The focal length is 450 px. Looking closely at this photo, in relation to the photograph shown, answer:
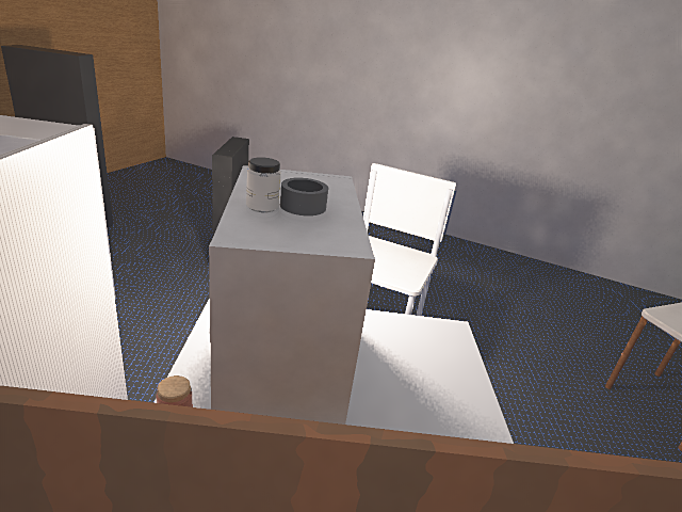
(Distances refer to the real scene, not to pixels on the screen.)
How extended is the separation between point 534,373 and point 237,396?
1831 millimetres

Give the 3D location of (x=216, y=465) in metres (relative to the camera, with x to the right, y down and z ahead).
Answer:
(-0.124, 0.209, 0.448)

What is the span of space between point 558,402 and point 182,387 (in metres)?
1.856

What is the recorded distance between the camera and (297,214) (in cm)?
92.3

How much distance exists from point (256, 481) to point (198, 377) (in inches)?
26.26

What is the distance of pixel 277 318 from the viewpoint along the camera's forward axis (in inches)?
32.88

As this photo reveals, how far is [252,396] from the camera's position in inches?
36.29

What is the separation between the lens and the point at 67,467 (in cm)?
45.6

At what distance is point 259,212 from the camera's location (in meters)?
0.909

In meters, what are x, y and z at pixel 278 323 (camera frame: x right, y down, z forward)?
(-0.117, 0.127, 0.841)

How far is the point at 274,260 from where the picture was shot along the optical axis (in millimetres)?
778

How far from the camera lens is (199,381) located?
1.060 meters

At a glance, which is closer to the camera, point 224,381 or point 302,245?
point 302,245

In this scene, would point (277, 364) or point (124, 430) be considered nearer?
point (124, 430)

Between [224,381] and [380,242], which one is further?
[380,242]

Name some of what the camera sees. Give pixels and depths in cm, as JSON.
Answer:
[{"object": "jar", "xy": [263, 185], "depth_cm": 87.8}]

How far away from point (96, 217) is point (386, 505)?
3.766 feet

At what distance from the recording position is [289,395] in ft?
3.043
